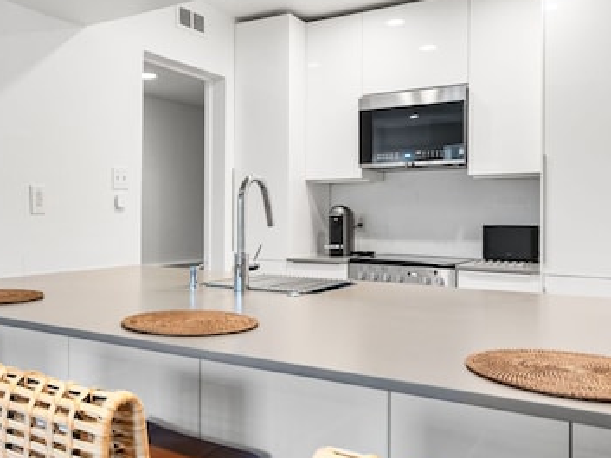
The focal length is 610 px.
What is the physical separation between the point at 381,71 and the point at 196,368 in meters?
2.83

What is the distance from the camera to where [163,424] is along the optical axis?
1.51m

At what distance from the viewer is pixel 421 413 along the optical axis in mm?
1227

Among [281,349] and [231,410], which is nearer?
[281,349]

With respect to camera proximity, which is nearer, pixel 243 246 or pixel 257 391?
pixel 257 391

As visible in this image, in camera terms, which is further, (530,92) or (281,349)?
(530,92)

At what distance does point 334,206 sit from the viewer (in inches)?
174

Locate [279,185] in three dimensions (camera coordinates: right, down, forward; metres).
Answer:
(-0.18, -0.28, 3.91)

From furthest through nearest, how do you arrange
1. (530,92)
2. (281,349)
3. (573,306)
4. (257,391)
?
(530,92)
(573,306)
(257,391)
(281,349)

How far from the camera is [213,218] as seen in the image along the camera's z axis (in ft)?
13.0

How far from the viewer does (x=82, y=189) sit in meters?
2.75

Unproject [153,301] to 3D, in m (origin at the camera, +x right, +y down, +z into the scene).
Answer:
(-0.43, 0.20, 1.67)

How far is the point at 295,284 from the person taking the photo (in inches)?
82.8

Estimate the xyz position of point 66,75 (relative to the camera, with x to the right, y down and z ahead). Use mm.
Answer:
(-1089, -703, 2675)

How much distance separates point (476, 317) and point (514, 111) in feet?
7.47

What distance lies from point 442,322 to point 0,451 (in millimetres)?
957

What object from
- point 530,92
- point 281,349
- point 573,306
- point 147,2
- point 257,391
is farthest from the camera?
point 530,92

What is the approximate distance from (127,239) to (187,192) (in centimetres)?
311

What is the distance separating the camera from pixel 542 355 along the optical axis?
112 centimetres

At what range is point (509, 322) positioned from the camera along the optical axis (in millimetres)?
1487

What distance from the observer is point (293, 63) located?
12.9ft

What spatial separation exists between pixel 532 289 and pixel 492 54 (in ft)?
4.30

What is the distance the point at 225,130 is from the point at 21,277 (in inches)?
78.8
